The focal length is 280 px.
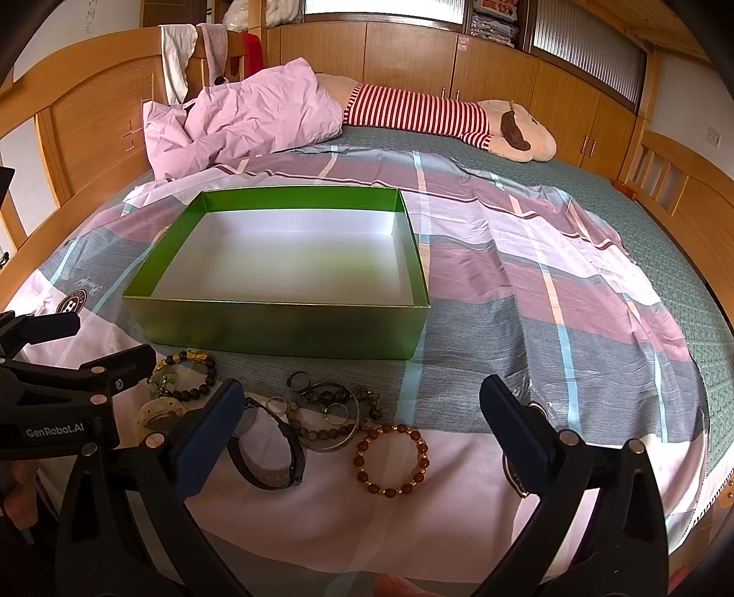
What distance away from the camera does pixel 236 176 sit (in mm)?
522

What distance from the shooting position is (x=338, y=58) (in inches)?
34.78

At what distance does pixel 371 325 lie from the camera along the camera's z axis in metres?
0.217

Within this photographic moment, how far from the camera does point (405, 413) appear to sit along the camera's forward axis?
21.9cm

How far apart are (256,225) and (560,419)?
0.443 meters

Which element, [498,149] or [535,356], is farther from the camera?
[498,149]

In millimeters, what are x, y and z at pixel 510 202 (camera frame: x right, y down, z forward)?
(308, -201, 508)

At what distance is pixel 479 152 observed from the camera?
2.627 ft

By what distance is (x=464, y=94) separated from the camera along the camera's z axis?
3.065 feet

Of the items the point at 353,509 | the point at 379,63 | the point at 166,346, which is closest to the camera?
the point at 353,509

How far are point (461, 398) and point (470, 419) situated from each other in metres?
0.020

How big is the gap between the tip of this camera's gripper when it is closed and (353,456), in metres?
0.105

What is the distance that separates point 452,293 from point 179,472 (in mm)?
312

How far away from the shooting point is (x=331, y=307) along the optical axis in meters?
0.202

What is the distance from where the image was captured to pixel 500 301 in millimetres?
294

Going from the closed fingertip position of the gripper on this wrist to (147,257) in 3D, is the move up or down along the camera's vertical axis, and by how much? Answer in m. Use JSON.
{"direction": "up", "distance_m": 0.080}

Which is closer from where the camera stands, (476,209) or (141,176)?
(476,209)

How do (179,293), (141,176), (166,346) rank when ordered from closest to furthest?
(166,346) → (179,293) → (141,176)

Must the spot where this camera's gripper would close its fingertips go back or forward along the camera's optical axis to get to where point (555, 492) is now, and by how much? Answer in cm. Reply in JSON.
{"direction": "back", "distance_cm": 8.5}

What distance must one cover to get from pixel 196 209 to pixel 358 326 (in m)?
0.283

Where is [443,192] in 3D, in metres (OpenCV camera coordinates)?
(0.160, -0.212, 0.519)

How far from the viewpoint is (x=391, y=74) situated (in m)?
0.922

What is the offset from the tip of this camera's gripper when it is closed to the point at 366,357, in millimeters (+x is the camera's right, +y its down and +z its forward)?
(3, 16, 122)

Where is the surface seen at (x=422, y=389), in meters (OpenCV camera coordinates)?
(0.052, 0.078, 0.233)

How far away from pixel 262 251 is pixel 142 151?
1.864ft

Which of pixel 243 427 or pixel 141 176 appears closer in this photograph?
pixel 243 427

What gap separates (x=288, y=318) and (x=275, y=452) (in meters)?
0.107
